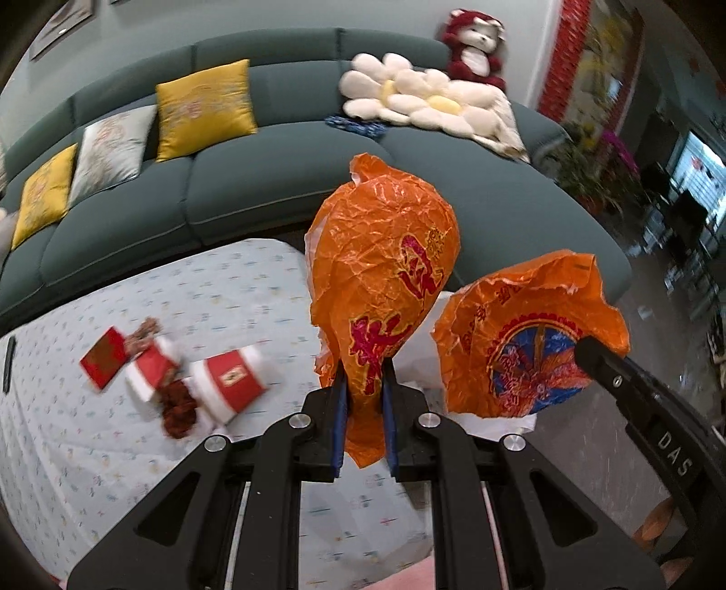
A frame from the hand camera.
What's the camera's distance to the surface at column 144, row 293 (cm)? 38.4
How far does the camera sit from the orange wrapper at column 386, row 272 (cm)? 10.2
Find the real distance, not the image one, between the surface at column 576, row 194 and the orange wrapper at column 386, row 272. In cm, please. 181.0
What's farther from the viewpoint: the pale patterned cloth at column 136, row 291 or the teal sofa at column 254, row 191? teal sofa
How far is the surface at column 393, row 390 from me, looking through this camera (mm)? 93
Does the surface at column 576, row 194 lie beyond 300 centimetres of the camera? no
